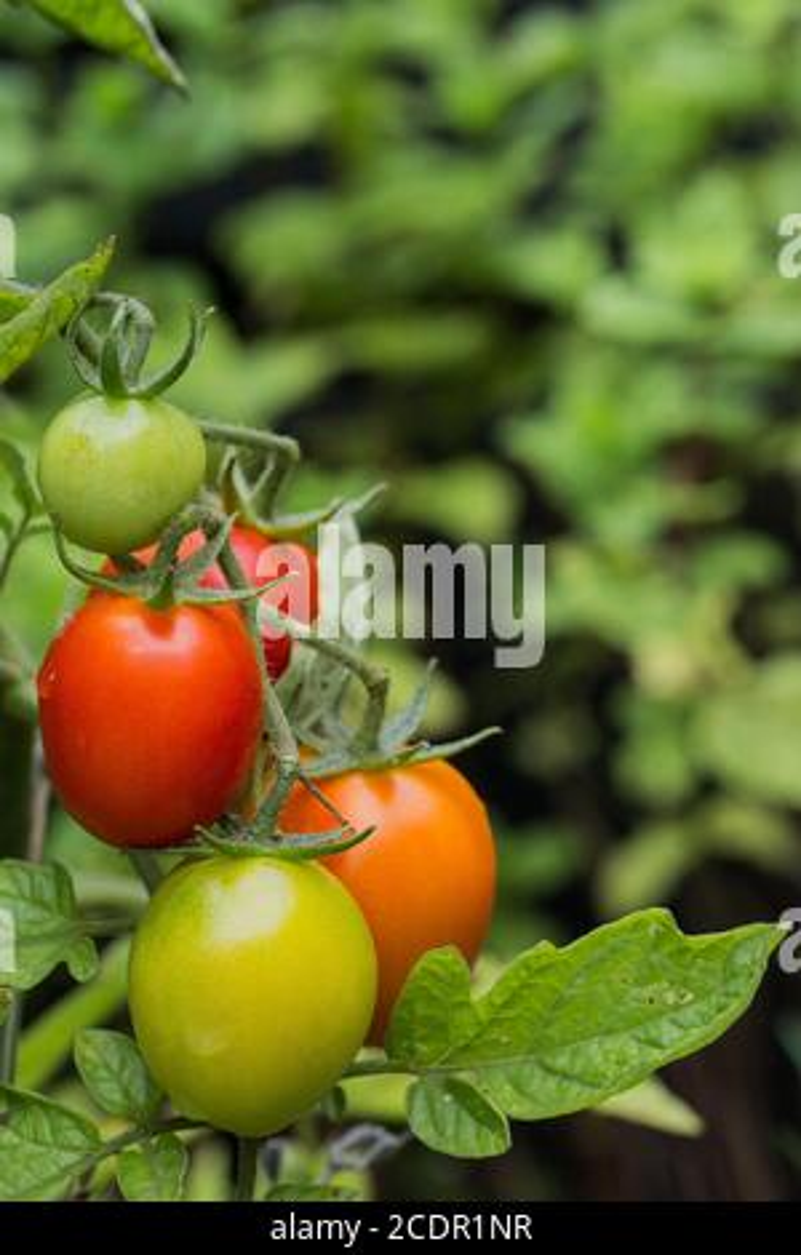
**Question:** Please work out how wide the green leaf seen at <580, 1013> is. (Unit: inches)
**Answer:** about 1.1 inches

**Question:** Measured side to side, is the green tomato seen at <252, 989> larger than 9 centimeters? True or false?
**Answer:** false

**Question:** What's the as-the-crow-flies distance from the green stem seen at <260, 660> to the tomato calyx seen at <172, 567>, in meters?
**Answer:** about 0.023 meters

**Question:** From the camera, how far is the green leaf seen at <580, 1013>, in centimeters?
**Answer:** about 55.1 centimeters

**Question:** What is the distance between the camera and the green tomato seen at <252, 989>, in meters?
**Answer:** about 0.535 meters

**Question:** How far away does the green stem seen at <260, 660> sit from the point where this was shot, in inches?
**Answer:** about 21.7 inches

